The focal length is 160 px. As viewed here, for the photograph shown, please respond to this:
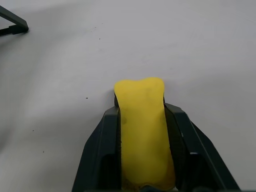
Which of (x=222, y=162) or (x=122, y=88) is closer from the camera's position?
(x=222, y=162)

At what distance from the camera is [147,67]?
0.133m

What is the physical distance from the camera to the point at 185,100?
0.376 feet

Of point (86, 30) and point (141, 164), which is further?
point (86, 30)

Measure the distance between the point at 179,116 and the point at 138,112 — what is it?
0.025m

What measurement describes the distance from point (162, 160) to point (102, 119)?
36 millimetres

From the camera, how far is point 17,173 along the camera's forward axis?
3.66 inches

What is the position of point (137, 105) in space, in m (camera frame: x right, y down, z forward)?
(0.007, 0.006, 0.095)

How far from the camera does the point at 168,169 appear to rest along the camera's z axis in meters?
0.074

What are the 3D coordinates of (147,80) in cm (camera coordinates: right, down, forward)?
(1.5, -1.1, 10.7)

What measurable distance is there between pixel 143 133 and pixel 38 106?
0.280 feet

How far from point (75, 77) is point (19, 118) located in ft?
0.170

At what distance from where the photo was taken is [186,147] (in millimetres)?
62

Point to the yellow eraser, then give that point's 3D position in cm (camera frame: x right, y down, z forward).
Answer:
[143,127], at (1.0, 1.7, 8.6)

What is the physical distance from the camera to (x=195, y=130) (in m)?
0.068

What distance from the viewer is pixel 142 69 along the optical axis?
0.133m

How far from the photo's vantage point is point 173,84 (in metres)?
0.122

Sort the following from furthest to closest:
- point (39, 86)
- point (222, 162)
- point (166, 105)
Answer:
point (39, 86) > point (166, 105) > point (222, 162)
